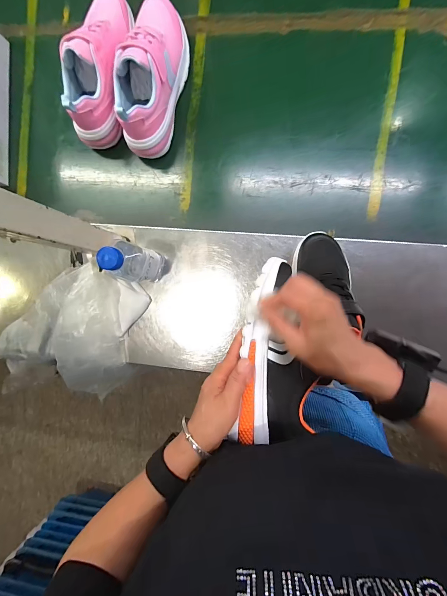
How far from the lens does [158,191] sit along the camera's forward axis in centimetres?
55.1

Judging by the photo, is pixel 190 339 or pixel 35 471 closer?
pixel 190 339

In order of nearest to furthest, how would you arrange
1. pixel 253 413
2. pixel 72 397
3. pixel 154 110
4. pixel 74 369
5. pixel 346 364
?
pixel 346 364 → pixel 253 413 → pixel 154 110 → pixel 74 369 → pixel 72 397

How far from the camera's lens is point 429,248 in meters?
0.479

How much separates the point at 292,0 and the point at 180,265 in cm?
51.8

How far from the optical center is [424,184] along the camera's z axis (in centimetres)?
50.8

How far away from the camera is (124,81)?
1.566ft

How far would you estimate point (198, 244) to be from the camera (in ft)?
1.711

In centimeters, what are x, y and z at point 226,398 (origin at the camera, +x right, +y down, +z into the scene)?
(0.3, 10.7, 29.5)

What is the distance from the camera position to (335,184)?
1.708 feet

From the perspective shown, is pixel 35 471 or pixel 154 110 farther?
pixel 35 471

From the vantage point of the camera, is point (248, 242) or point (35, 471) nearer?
point (248, 242)

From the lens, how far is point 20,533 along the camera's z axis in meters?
1.358

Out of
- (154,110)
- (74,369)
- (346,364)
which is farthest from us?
(74,369)

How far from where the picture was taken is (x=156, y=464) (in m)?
0.291

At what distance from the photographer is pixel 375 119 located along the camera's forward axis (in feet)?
1.675

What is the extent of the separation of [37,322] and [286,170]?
56.1cm

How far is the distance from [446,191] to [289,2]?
0.442 m

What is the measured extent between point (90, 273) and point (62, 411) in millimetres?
1104

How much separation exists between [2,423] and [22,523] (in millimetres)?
534

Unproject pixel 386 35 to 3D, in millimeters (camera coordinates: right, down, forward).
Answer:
(270, -436, 489)

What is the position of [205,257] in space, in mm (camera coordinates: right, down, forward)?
(-34, -75, 526)

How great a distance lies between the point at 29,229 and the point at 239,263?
1.078ft
